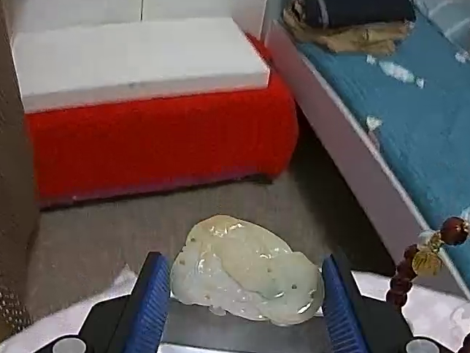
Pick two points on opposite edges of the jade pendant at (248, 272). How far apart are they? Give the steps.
True size ≈ 2.6 cm
Endpoints: (236, 315), (262, 227)
Size in pixels = √((262 - 236)² + (315 - 227)²) = 92 px
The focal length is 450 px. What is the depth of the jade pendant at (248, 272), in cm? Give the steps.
Distance = focal length · true size / size in pixels = 450 · 2.6 / 92 = 12.7 cm
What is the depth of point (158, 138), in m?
1.06
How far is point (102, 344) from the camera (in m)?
0.08
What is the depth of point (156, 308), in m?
0.10
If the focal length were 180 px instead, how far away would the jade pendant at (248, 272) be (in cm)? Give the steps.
Distance = focal length · true size / size in pixels = 180 · 2.6 / 92 = 5.1 cm
